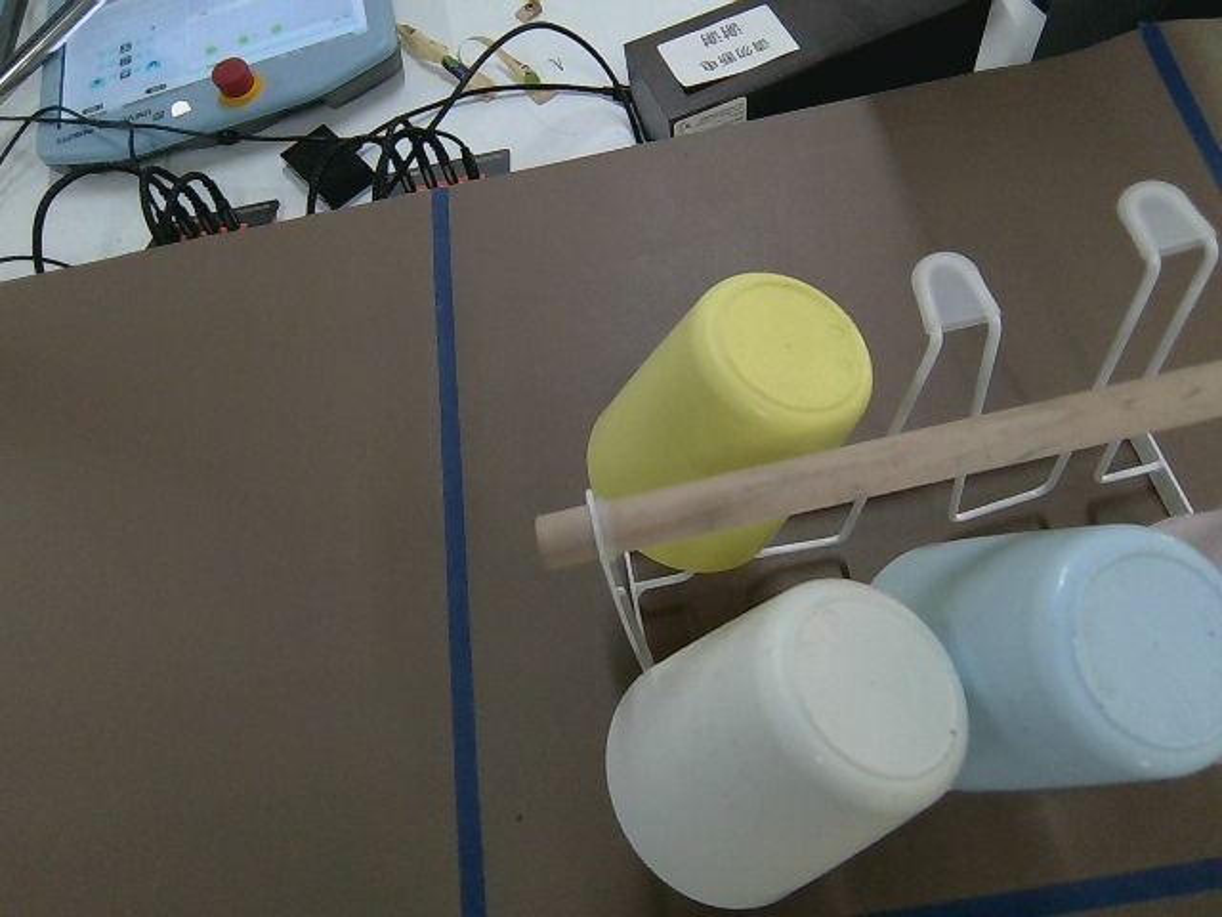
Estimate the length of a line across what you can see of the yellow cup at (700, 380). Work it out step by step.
Real size: about 8.2 cm
Edge pixels: (612, 402), (863, 342)
Size in pixels = sqrt((863 - 612)^2 + (402 - 342)^2) = 258 px
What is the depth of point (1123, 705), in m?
0.192
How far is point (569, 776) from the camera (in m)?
0.358
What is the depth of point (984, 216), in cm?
44.7
